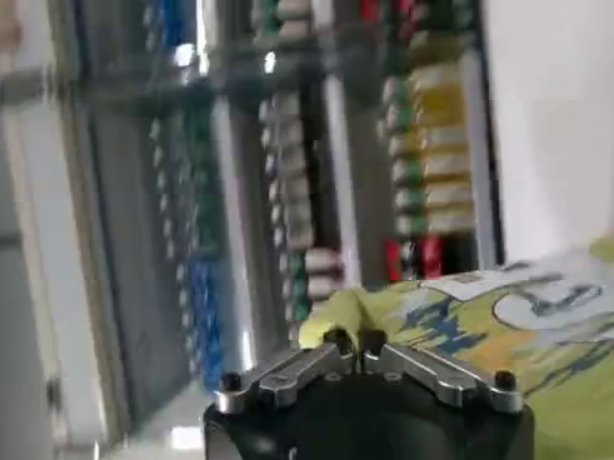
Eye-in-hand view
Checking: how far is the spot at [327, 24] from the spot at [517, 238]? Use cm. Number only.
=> 81.7
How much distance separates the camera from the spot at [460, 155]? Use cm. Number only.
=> 104.5
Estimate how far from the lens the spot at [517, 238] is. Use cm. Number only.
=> 52.2
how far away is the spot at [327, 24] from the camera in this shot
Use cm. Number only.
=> 108.5
